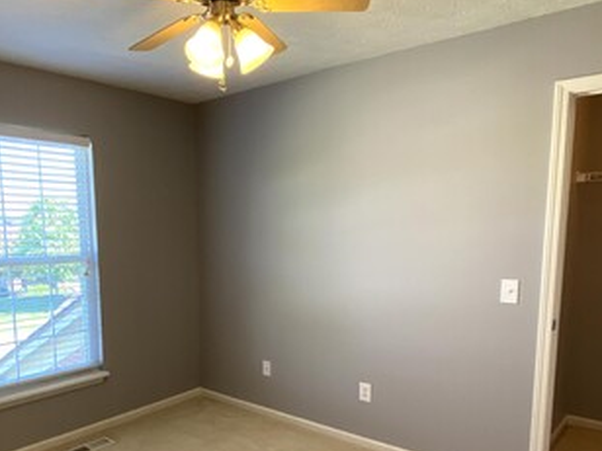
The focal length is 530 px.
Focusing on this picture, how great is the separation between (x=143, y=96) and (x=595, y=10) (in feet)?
8.59

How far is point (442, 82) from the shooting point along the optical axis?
3109mm

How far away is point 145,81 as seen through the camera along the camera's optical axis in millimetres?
3489

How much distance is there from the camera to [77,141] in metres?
3.34

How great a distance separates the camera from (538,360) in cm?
279

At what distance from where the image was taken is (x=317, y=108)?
3.55 meters

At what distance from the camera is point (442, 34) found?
9.90 ft

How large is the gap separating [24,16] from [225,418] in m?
2.78

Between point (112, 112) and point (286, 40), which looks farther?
point (112, 112)

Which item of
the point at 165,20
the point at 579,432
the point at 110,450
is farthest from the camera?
the point at 579,432

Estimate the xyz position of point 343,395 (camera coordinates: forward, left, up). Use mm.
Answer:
(3439, -255, -1128)

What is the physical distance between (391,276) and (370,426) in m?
0.96

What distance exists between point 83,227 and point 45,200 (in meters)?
0.32

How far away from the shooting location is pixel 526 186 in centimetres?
286

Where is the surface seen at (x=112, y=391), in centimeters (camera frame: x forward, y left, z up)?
(349, 134, -118)

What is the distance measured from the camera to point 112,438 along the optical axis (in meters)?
3.26

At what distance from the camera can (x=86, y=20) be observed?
2438 millimetres

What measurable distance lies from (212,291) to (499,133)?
2276 mm

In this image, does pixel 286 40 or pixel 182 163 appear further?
pixel 182 163

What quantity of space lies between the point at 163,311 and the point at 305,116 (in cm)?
174

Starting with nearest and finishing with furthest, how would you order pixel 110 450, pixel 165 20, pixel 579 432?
pixel 165 20
pixel 110 450
pixel 579 432

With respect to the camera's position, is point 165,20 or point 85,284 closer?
point 165,20

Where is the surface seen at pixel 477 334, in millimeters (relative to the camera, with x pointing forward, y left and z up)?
(2979, -922, -612)
